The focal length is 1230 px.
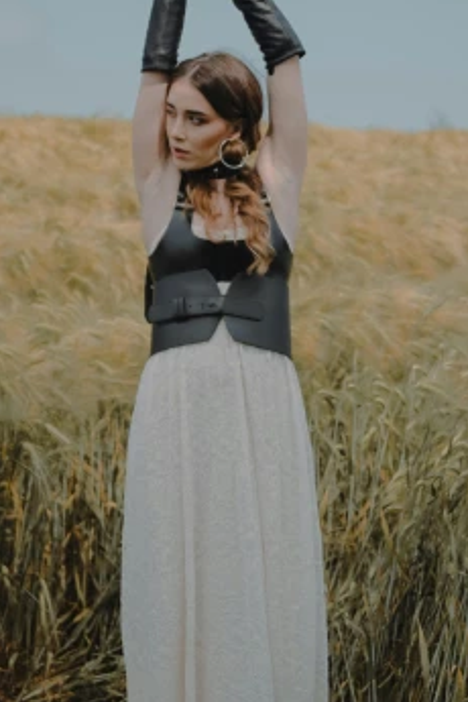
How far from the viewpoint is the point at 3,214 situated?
6.43 meters

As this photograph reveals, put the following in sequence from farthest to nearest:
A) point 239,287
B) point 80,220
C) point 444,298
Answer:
point 80,220, point 444,298, point 239,287

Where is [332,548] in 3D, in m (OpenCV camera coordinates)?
(0.25, 0.49, 3.11)

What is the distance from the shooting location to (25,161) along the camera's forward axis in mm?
9036

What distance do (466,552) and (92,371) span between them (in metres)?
1.33

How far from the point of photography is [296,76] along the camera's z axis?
2350mm

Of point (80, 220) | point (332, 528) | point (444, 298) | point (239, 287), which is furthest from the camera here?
point (80, 220)

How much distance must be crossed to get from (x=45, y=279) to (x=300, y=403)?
2722 mm

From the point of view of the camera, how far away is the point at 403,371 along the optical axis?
373cm

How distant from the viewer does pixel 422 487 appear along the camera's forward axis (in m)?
2.71

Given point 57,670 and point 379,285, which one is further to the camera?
point 379,285

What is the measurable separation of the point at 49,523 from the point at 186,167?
1311 millimetres

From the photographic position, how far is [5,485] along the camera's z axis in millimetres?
3221

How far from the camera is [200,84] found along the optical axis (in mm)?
2280

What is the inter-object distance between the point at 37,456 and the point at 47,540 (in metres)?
0.26

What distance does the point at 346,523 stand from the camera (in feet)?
9.99

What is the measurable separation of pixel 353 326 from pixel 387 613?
4.44 ft

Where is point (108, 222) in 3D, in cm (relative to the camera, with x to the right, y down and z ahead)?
(-62, -64, 607)

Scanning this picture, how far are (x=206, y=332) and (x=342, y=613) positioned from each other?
2.83 ft

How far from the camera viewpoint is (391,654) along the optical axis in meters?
2.68

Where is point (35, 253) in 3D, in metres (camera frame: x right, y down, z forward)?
(-0.84, -0.42, 5.19)

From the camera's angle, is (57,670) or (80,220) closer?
(57,670)
